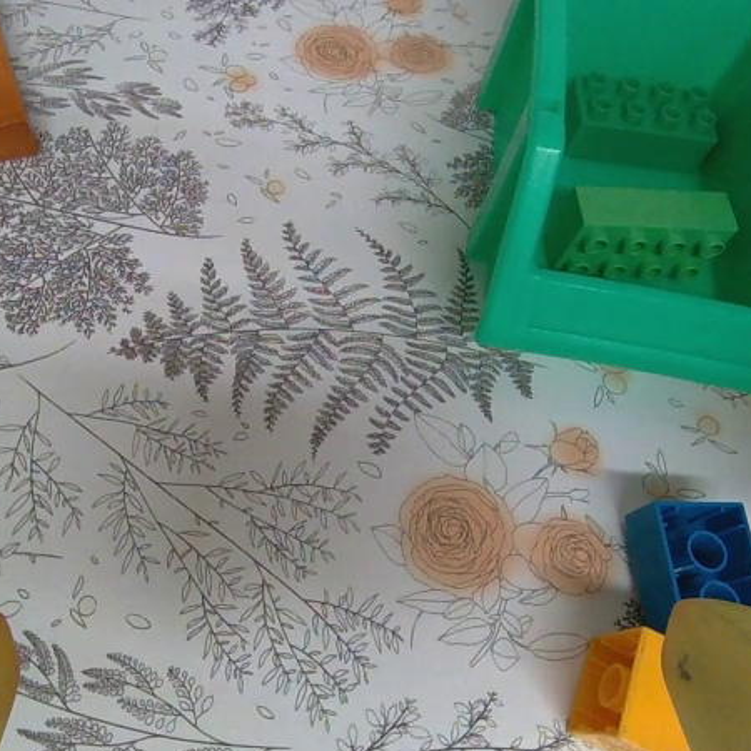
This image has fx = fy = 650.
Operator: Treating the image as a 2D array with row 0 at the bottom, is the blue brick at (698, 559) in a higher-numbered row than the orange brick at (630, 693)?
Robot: yes
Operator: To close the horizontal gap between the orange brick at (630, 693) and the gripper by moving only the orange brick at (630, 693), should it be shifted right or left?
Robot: left
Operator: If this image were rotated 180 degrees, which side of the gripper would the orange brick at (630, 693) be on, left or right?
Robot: left
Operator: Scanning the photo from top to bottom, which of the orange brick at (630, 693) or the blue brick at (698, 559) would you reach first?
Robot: the blue brick
